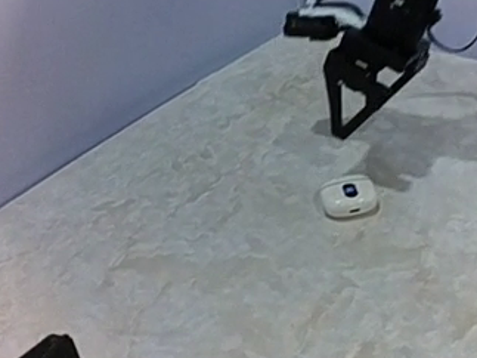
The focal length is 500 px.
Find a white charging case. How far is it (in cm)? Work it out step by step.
Position in the image: (350, 197)
Edge pixels: (322, 204), (375, 190)
Size in pixels = √((375 − 322)² + (204 − 190)²) = 55 px
True size ≈ 5.2 cm
Distance from the camera = focal length × true size / size in pixels = 500 × 5.2 / 55 = 47.3 cm
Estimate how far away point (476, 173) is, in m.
0.50
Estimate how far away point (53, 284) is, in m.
0.42
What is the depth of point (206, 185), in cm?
53.1
